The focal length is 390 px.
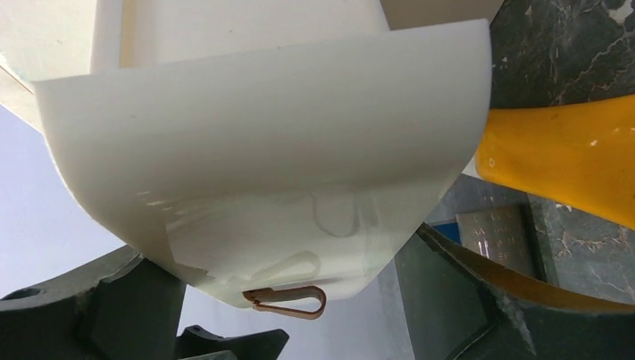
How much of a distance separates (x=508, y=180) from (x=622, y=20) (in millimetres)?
69

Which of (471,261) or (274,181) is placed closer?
(274,181)

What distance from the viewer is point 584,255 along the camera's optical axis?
159mm

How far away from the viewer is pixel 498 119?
17.5cm

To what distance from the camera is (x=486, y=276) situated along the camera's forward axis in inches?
3.40

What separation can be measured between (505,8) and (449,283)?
5.87 inches

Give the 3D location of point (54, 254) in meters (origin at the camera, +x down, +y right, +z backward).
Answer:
(0.128, -0.454, -0.640)

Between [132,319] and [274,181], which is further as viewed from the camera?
[132,319]

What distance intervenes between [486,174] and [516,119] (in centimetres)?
3.3

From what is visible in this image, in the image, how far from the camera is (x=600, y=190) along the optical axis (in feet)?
0.423

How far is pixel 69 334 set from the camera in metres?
0.063

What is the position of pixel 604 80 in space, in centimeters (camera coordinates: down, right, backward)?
(-3.4, 9.9, -13.7)

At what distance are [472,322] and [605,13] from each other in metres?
0.117

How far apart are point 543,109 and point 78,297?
0.540ft

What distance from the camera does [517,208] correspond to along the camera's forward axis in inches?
7.51

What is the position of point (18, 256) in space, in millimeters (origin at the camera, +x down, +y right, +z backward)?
(133, -517, -636)

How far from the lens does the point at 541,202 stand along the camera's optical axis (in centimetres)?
17.9

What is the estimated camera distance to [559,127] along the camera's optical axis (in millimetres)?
141

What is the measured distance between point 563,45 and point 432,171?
0.414 feet

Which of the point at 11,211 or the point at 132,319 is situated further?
the point at 11,211

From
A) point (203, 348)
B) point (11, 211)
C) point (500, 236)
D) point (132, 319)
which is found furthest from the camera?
point (11, 211)

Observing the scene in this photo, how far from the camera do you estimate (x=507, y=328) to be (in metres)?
0.069

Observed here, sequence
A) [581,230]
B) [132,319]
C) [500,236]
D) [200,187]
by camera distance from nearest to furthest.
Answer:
[200,187], [132,319], [581,230], [500,236]
